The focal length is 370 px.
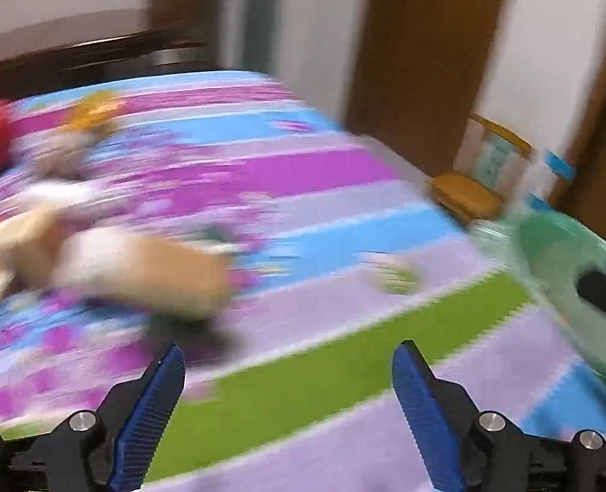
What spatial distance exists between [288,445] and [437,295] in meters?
0.15

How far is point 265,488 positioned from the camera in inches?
5.51

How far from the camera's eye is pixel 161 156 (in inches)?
13.68

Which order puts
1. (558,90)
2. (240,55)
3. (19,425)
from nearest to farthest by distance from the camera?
(19,425) → (558,90) → (240,55)

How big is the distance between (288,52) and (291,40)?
0.10m

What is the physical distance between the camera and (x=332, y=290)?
24.2 centimetres

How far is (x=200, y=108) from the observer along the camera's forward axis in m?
0.46

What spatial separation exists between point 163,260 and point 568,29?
1.62 meters

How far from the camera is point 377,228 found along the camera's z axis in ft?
0.99

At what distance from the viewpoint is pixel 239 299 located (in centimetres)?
22.5

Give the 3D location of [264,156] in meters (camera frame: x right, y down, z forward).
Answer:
(-0.039, -0.092, 0.370)

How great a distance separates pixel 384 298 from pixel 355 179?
154 millimetres

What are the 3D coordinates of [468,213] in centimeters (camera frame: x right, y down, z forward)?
(66.8, -13.3, 138.8)

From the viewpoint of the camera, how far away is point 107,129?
14.68 inches

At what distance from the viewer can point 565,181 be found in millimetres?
1223

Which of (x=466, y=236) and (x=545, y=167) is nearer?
(x=466, y=236)

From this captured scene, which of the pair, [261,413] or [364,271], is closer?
[261,413]

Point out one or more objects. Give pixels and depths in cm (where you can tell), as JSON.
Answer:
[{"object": "small pale scrap", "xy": [387, 270], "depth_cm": 26.4}, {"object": "green-lined bin", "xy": [572, 274]}, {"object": "striped table", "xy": [324, 382], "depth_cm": 18.8}]
